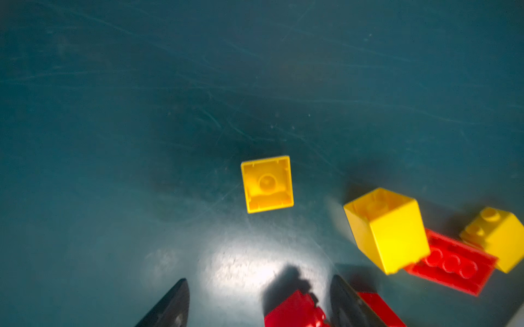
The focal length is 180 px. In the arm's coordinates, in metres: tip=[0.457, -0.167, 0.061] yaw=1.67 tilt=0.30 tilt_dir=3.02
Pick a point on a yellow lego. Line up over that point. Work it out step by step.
Yellow lego: pixel (384, 218)
Where the gripper would land: (252, 236)
Gap right in the picture ≈ 0.083 m
Gap up in the picture ≈ 0.023 m
Picture right, in the arm's axes = (cos(yaw), sin(yaw)) = (cos(1.67), sin(1.67)) = (-0.099, 0.995)
Picture up, in the arm's axes = (-sin(yaw), cos(yaw)) = (-0.995, -0.099)
Move = gap right × picture right + gap up × picture up = 0.083 × (-0.099, 0.995) + 0.023 × (-0.995, -0.099) = (-0.031, 0.080) m
New position = tip + move = (0.457, -0.167) + (-0.031, 0.080) = (0.426, -0.087) m
Length of the move = √((-0.031)² + 0.080²) = 0.086 m
Lined up to begin with (within 0.02 m)? 0.086 ≥ 0.02, so no
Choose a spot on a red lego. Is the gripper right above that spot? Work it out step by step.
Red lego: pixel (457, 266)
Where the gripper would land: (252, 236)
Gap right in the picture ≈ 0.153 m
Gap up in the picture ≈ -0.017 m
Picture right, in the arm's axes = (cos(yaw), sin(yaw)) = (cos(1.67), sin(1.67)) = (-0.099, 0.995)
Picture up, in the arm's axes = (-sin(yaw), cos(yaw)) = (-0.995, -0.099)
Move = gap right × picture right + gap up × picture up = 0.153 × (-0.099, 0.995) + (-0.017) × (-0.995, -0.099) = (0.002, 0.154) m
New position = tip + move = (0.457, -0.167) + (0.002, 0.154) = (0.459, -0.013) m
Length of the move = √(0.002² + 0.154²) = 0.154 m
Lined up (within 0.02 m)? 0.154 ≥ 0.02, so no
